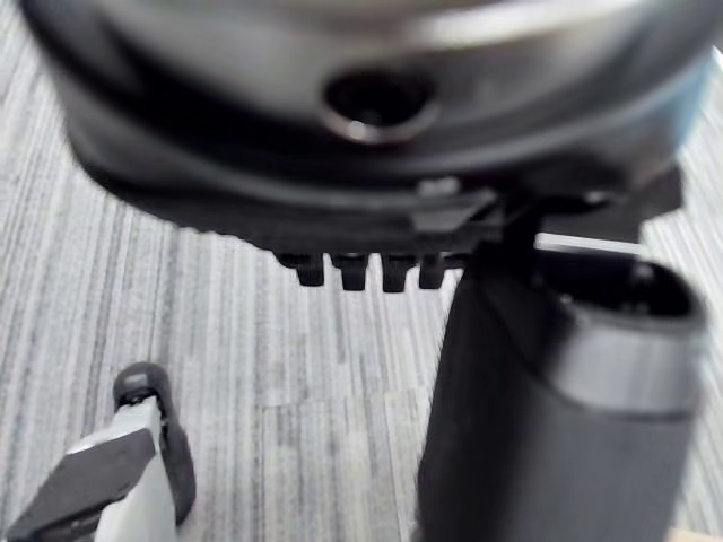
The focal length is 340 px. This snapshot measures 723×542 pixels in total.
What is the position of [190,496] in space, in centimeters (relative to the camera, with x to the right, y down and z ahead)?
(-20.9, 22.7, 38.3)

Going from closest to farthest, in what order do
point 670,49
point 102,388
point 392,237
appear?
point 670,49 → point 392,237 → point 102,388

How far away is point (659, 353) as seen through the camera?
3.6cm

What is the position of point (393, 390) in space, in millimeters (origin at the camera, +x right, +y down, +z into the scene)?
(28, 138, 487)

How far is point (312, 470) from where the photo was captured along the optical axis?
1.395ft

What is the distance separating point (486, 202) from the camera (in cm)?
5.0

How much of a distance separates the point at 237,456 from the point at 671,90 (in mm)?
474

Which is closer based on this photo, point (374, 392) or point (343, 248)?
point (343, 248)

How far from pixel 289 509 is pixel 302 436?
8.1 cm

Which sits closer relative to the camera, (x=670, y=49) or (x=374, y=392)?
(x=670, y=49)

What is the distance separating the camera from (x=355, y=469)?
1.448 ft

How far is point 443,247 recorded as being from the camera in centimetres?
6.7

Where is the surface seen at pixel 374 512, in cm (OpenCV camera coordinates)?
(0.0, 27.9, 43.6)

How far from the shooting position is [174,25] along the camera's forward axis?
35 mm

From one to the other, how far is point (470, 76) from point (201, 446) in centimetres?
47.0

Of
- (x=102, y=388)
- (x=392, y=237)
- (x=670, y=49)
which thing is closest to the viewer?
(x=670, y=49)

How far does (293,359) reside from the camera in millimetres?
452

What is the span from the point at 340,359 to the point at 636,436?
44.8cm

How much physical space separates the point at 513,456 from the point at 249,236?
0.202 feet

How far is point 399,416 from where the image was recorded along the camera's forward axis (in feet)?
1.577

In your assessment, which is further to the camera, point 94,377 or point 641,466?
point 94,377

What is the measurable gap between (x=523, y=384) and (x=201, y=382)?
453 mm

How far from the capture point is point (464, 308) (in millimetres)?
62
